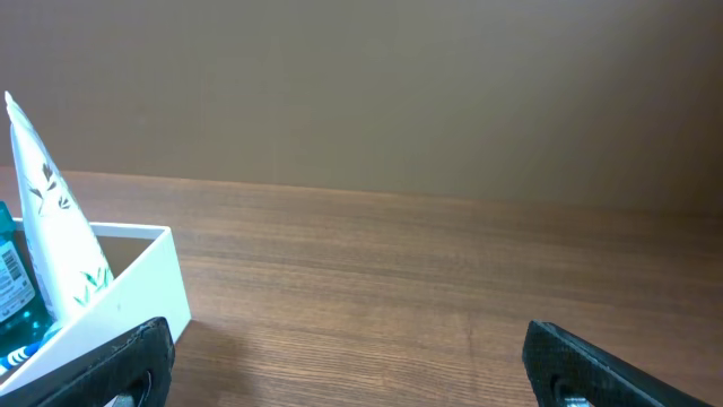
Operator: distance left right from fingers to the toothpaste at (73, 275), in cm? Return JSON. Use signs: + is left.
Robot: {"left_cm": 20.0}
Operator: How far ahead of the fingertips is the toothpaste at (73, 275), measured along the gripper's pointing direction, in cm? Return JSON.
Robot: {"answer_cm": 13.6}
